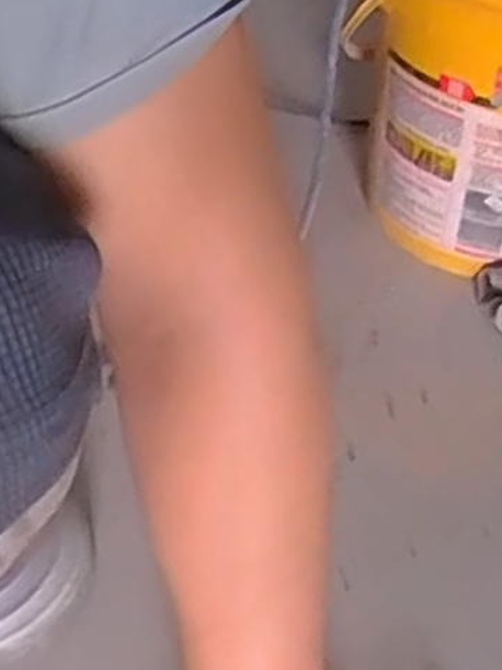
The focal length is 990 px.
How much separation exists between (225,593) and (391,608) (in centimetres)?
19.5

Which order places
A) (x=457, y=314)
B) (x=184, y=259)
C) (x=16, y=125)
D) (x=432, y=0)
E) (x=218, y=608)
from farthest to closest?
1. (x=457, y=314)
2. (x=432, y=0)
3. (x=218, y=608)
4. (x=184, y=259)
5. (x=16, y=125)

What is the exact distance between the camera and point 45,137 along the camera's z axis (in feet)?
0.85

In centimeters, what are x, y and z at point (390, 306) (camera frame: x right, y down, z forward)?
(11.2, -2.3, 78.8)

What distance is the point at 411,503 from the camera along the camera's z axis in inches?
23.62

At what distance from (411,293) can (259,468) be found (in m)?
0.46

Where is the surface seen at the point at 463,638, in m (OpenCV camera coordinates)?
(0.114, 0.162, 0.526)

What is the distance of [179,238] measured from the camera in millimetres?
299

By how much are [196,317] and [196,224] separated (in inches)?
1.28

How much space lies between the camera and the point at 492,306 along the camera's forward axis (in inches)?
28.85

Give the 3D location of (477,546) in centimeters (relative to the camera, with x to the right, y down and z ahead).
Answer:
(13.4, 12.5, 57.7)

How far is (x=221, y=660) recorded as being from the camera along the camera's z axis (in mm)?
383

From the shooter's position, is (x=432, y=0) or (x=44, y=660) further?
(x=432, y=0)

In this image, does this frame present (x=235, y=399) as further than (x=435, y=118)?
No

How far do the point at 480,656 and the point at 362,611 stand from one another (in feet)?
0.22

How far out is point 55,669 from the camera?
522 millimetres

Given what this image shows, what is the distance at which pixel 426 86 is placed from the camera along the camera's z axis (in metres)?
0.67

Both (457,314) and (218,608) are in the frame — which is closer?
(218,608)

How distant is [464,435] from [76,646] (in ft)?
0.95

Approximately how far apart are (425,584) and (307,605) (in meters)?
0.19

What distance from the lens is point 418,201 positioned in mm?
742

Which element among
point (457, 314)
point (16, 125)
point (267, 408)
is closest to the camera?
point (16, 125)

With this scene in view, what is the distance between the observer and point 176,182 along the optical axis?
0.941 ft
